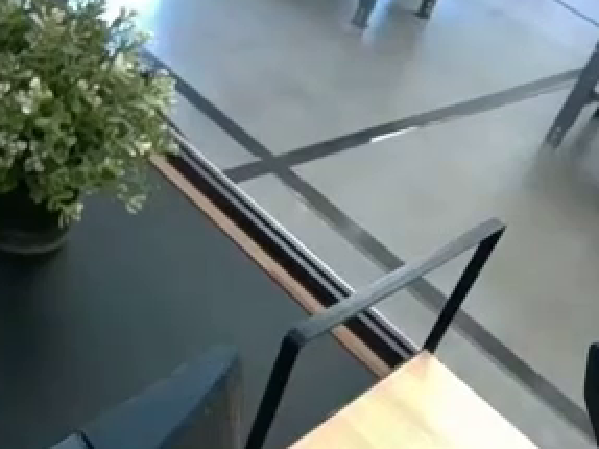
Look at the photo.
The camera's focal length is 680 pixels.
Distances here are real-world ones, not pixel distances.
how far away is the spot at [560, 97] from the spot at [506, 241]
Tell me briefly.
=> Estimated: 1.5 meters.
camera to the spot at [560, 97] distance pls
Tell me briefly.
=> Somewhere near 3.5 meters.
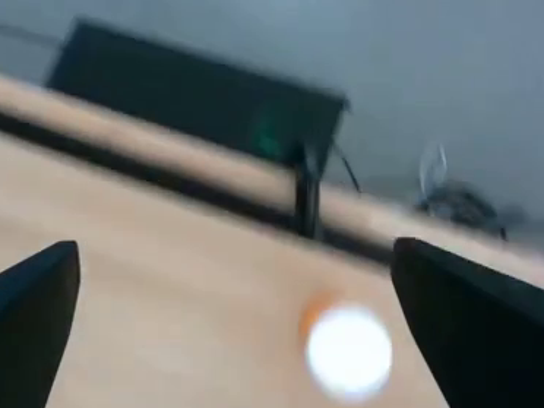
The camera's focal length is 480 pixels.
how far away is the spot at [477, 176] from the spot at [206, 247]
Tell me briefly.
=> Estimated: 1.1 meters.
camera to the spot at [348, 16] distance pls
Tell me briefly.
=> Somewhere near 1.2 meters.
